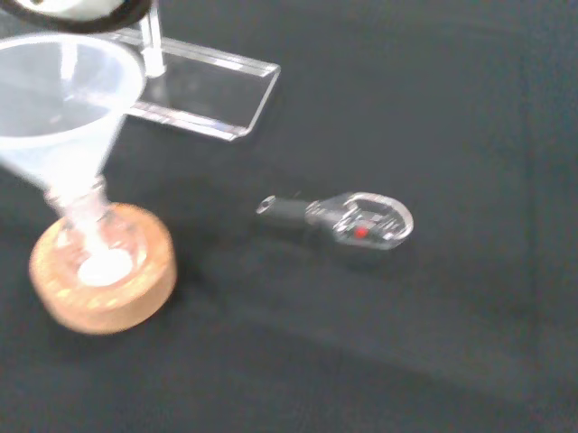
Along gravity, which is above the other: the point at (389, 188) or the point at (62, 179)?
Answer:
The point at (62, 179).
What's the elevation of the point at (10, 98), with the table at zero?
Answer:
About 0.14 m.
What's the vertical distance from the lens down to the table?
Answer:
About 0.31 m.
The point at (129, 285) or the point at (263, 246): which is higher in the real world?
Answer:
The point at (129, 285).
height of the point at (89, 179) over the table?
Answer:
About 0.11 m.
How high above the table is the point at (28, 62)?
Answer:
About 0.15 m.
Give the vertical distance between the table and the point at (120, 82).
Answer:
About 0.15 m.
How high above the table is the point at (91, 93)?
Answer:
About 0.14 m.
